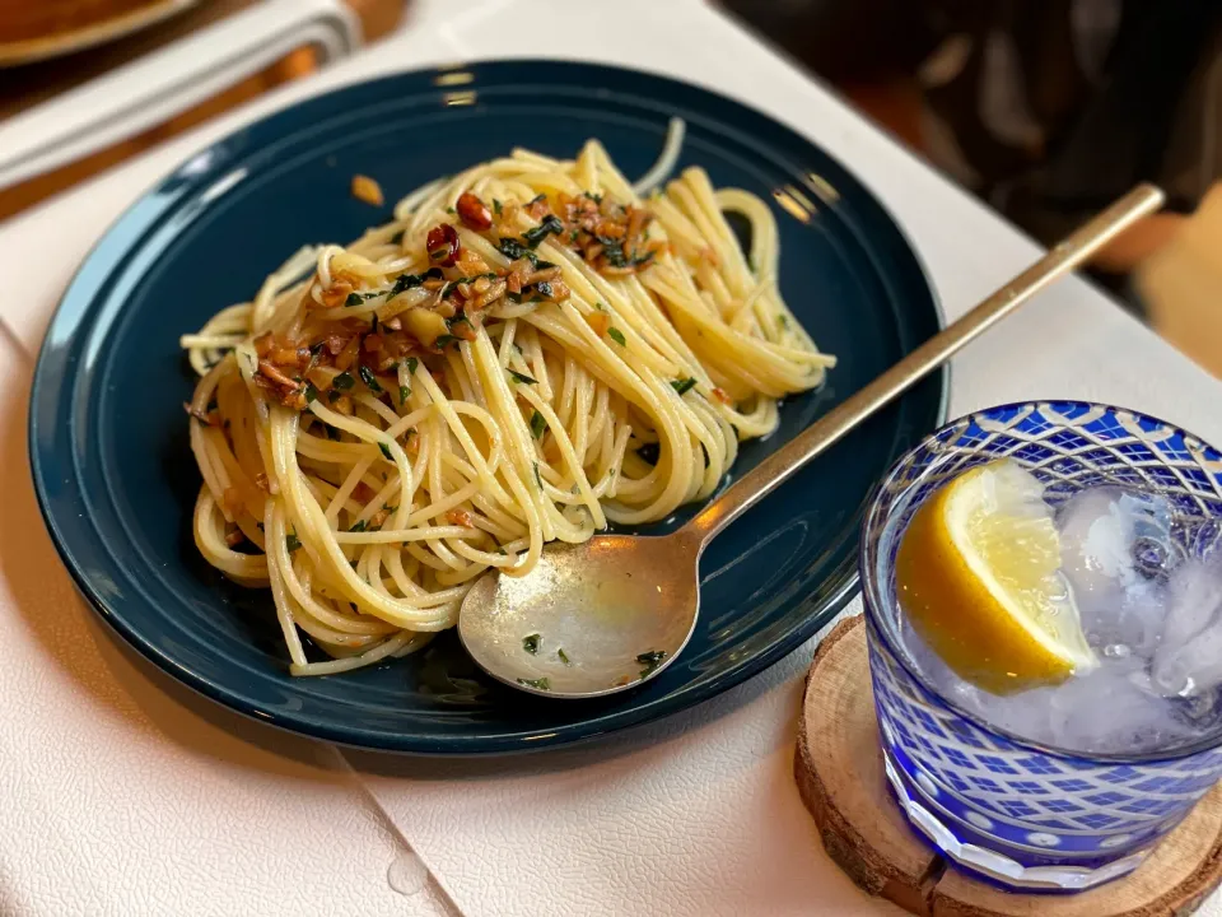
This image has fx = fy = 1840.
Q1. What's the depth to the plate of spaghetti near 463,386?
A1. The plate of spaghetti near 463,386 sits about 465mm away.

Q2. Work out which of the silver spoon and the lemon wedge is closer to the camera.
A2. The lemon wedge is in front.

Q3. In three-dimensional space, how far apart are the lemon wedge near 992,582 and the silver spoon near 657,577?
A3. Somewhere around 95mm.

